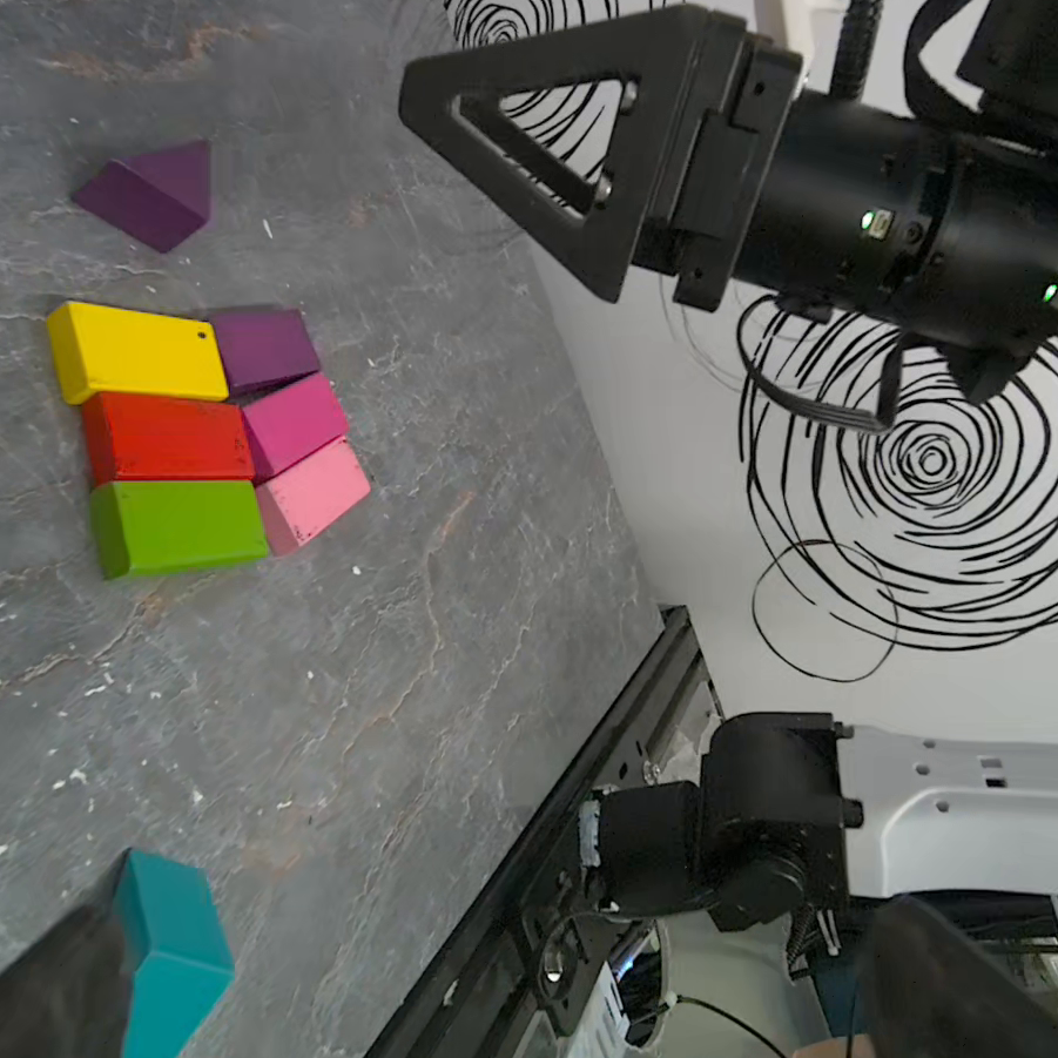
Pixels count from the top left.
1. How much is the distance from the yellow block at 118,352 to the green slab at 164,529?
approximately 6.1cm
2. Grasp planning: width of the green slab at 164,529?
approximately 3.0cm
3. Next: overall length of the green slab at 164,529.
approximately 6.1cm
